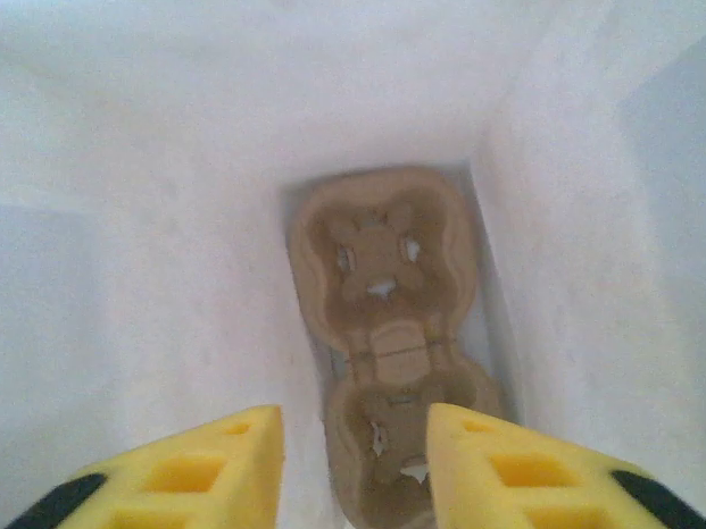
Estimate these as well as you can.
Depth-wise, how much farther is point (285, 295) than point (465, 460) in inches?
6.9 inches.
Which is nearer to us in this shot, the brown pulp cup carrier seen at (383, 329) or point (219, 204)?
Point (219, 204).
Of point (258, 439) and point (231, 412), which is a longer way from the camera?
Point (231, 412).
